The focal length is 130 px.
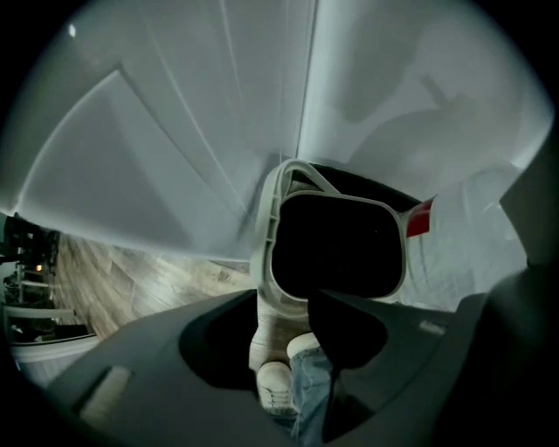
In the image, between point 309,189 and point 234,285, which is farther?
point 309,189

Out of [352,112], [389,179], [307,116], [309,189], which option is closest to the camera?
[352,112]

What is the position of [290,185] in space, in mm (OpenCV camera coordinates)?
(29, -126, 418)

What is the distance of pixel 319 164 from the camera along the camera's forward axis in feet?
1.134

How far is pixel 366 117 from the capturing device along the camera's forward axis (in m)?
0.185

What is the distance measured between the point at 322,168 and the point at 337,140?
9.8 centimetres

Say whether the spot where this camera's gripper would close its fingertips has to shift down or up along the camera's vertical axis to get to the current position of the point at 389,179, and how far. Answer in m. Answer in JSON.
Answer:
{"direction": "up", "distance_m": 0.181}

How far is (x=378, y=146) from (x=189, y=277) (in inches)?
24.30

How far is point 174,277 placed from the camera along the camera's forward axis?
34.1 centimetres

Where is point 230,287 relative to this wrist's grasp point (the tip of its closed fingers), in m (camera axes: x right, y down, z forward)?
(-0.152, 0.125, 0.224)

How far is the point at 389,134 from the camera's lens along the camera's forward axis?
0.197 meters

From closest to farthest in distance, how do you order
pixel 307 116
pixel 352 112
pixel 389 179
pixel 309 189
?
pixel 352 112
pixel 307 116
pixel 389 179
pixel 309 189

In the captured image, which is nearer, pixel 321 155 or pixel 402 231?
pixel 402 231

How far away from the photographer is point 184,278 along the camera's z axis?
0.341 meters

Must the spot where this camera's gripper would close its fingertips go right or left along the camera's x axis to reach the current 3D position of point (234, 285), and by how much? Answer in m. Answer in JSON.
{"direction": "left", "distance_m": 0.138}

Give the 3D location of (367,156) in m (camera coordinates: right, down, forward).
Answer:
(0.211, -0.167, 0.270)

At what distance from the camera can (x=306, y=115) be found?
0.223m

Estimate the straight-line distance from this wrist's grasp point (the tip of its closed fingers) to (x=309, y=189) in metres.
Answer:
0.370

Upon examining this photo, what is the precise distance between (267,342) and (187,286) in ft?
0.977

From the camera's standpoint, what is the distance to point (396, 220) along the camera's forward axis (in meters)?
0.211

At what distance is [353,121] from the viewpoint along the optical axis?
20.5 cm

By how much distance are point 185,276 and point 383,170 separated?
65.0 cm

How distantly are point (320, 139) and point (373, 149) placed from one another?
0.126 meters

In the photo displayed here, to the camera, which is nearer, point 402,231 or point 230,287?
point 402,231

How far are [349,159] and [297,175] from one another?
0.162m

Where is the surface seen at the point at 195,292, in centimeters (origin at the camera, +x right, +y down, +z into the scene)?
(-26.4, 21.1, 33.4)

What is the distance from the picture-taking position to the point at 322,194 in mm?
220
